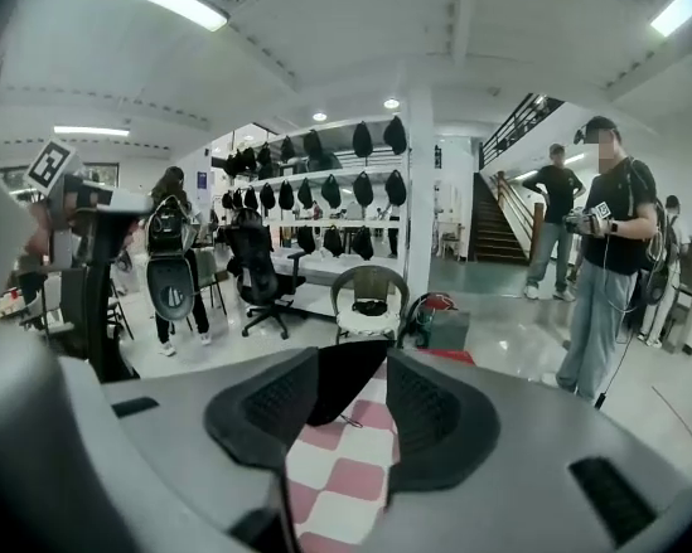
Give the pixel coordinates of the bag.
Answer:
(340, 388)

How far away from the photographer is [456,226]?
339.7 cm

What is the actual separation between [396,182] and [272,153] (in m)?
1.403

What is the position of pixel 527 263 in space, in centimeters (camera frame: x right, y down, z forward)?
(370.9, -17.7, 298.5)

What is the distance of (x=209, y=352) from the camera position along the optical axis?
56.05 inches

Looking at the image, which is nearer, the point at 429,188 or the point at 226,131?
the point at 429,188

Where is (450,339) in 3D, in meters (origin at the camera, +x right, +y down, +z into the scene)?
(0.799, 0.498, 1.331)

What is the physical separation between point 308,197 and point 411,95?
146.3cm

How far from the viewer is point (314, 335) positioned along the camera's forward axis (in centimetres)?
170.5

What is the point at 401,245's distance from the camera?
1.376 meters

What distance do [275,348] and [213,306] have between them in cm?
127.7

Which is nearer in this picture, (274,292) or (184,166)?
(274,292)

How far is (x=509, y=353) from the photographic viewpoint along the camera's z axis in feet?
4.052

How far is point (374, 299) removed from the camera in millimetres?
1435

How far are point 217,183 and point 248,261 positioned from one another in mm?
5158

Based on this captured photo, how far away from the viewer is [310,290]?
2.257 meters

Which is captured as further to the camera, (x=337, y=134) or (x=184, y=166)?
(x=184, y=166)

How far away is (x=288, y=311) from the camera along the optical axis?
2.117 meters
